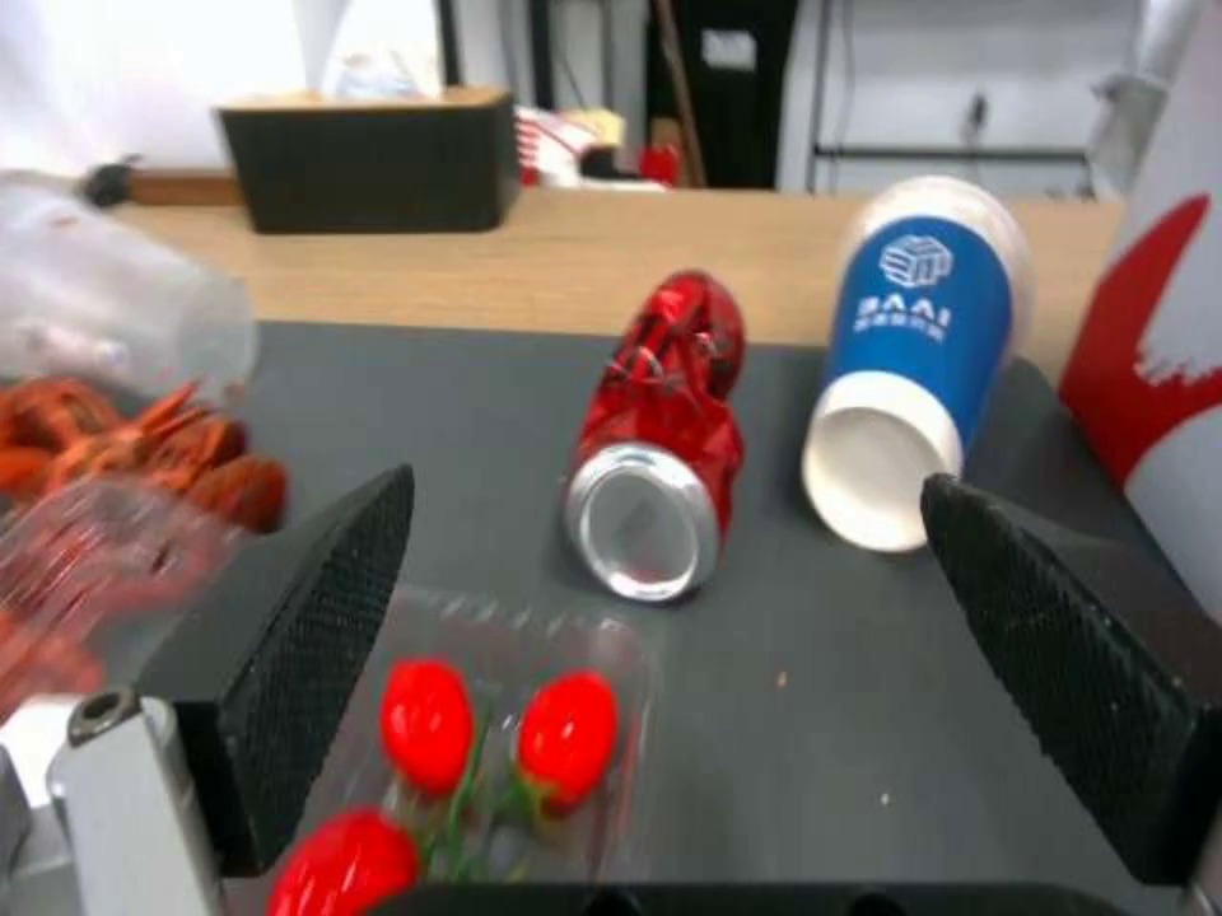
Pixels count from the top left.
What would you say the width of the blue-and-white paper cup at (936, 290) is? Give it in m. 0.067 meters
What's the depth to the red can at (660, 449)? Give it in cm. 21.6 centimeters
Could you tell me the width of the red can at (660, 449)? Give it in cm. 6.9 centimeters
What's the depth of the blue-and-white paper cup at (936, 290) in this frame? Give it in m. 0.253 meters
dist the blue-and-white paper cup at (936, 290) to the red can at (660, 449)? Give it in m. 0.133 meters
